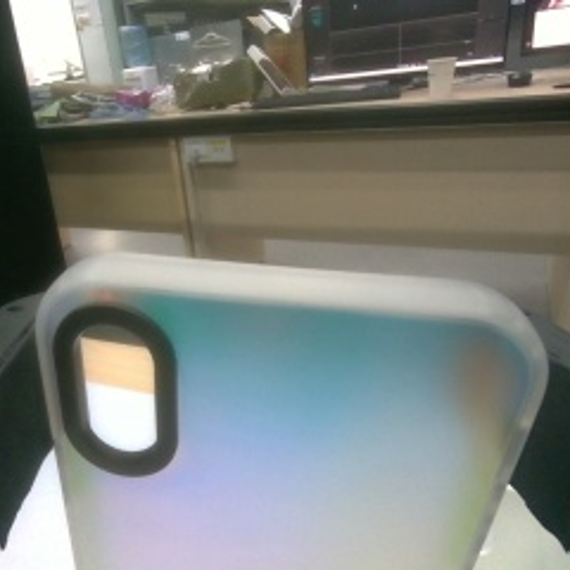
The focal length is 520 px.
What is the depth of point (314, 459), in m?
0.08
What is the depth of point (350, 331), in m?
0.07
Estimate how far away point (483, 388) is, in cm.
6.8
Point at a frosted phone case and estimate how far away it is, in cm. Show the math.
Pixel: (300, 428)
Endpoints: (48, 412), (535, 412)
Span in the image = 535 - 48 = 487 px
Real span ~ 6.9 cm
Distance from the camera = focal length * real span / span in the image = 520 * 6.9 / 487 = 7.4 cm
